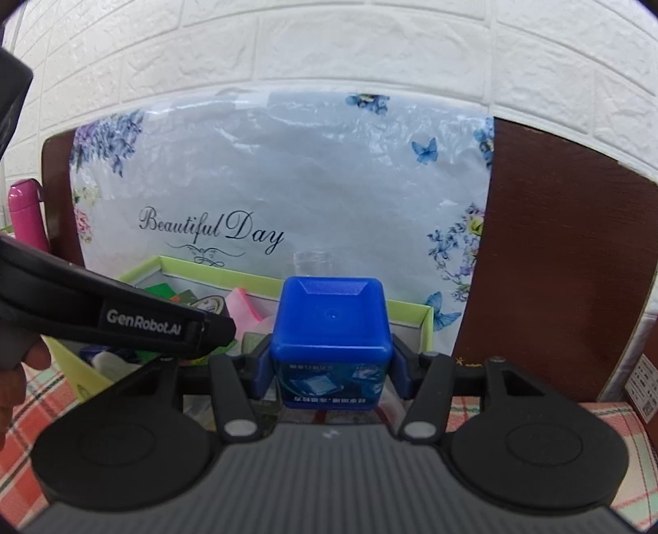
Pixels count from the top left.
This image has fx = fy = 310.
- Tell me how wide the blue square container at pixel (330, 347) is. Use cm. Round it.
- Just about 5 centimeters.
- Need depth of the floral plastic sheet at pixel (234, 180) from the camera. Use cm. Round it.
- Roughly 24 centimeters from the viewpoint.
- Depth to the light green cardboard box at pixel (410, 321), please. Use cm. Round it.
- The light green cardboard box at pixel (410, 321) sits about 24 centimeters away.
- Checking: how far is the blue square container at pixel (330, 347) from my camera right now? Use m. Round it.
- Its depth is about 0.11 meters.
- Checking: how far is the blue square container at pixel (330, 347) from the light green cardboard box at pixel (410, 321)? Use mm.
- Around 141 millimeters.
